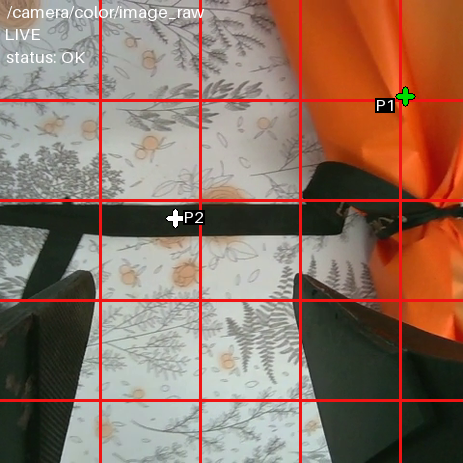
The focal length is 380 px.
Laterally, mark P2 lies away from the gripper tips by 1.4 centimeters left.
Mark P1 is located 17.2 centimeters from the end effector's fingertips.
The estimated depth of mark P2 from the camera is 29.8 centimeters.
